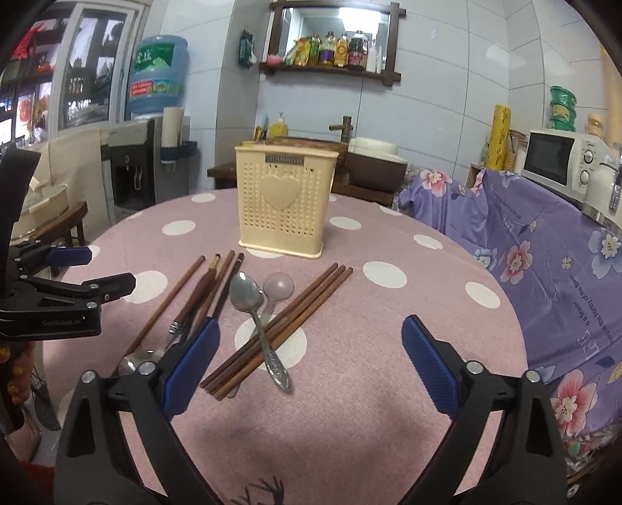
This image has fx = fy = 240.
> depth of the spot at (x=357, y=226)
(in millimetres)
Approximately 508 mm.
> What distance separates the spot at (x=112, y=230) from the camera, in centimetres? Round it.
Estimated at 37 cm.
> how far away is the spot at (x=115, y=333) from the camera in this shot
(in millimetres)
It's 178 mm away.
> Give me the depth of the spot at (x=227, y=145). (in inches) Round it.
I'd estimate 41 in.
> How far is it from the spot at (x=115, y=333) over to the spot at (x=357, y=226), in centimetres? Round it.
Straight line: 47 cm.
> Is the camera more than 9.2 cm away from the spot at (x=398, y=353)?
yes
